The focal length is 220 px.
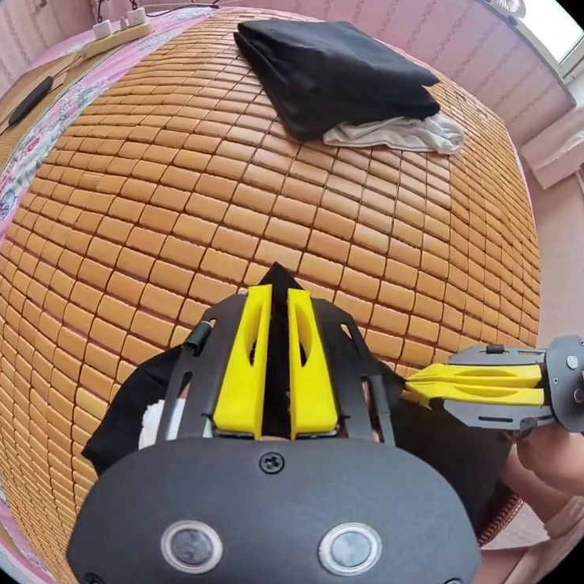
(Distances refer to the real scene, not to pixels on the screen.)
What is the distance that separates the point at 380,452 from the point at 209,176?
0.945 ft

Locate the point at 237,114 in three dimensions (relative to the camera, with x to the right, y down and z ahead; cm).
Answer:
(-7.7, -25.5, 25.6)

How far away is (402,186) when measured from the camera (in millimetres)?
279

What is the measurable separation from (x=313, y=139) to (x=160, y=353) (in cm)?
32.2

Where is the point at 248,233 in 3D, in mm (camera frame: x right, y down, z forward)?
(-47, -63, 234)

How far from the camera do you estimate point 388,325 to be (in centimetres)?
24.2

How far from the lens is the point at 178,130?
0.240 meters

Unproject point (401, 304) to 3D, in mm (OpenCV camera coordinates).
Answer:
(130, 16, 248)

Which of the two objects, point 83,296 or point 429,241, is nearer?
point 83,296

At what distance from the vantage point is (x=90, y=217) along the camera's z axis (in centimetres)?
20.5

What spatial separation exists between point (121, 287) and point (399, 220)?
0.347 m

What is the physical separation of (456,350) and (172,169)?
0.439 m

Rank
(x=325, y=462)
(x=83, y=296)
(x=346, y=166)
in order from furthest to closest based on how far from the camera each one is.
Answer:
(x=346, y=166)
(x=83, y=296)
(x=325, y=462)

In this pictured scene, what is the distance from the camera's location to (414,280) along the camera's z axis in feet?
0.840

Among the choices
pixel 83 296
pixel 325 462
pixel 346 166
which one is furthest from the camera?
pixel 346 166

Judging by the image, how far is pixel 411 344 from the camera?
0.794ft

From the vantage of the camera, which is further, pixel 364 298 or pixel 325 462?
pixel 364 298

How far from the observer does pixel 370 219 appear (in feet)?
0.852

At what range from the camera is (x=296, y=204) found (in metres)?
0.248

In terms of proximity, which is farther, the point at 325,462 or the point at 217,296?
the point at 217,296

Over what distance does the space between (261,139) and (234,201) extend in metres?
0.104

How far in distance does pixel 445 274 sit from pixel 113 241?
0.425m

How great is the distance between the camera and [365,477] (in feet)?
0.143
